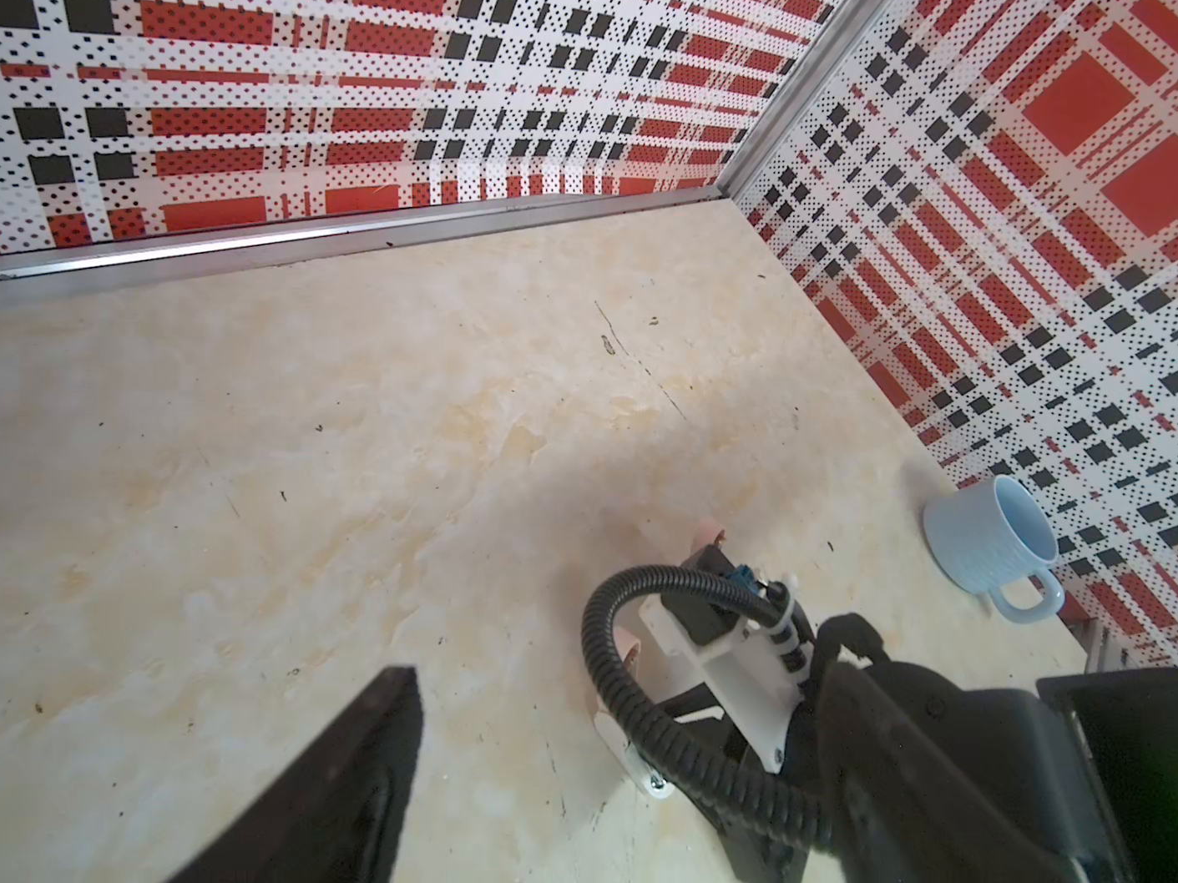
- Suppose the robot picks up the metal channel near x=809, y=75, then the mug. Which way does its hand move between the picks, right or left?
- Right.
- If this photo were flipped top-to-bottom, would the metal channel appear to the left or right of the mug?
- Left.
